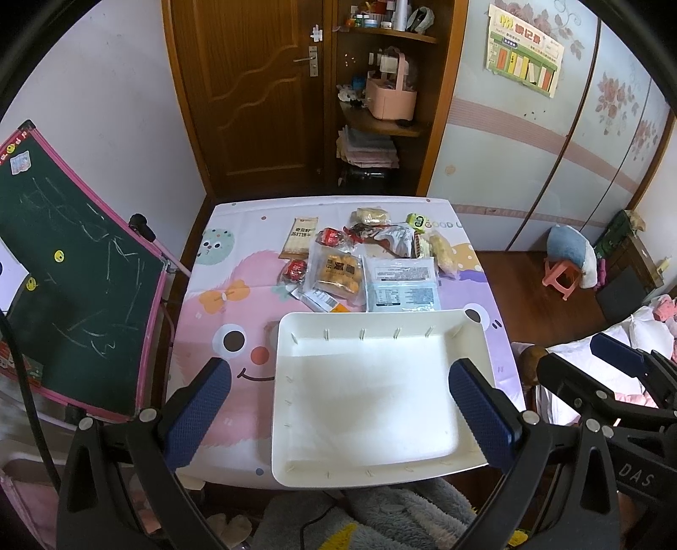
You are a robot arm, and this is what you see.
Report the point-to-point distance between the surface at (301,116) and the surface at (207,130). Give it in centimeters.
Approx. 59.7 cm

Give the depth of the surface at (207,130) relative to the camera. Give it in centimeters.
Approx. 125.0 cm

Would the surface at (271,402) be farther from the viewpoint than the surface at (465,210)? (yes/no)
No

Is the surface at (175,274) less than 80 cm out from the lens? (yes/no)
No

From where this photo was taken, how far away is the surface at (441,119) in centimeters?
Approx. 75.8 cm

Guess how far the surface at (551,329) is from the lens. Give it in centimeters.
Approx. 118.6 cm

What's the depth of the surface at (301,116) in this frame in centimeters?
Approx. 128.3 cm

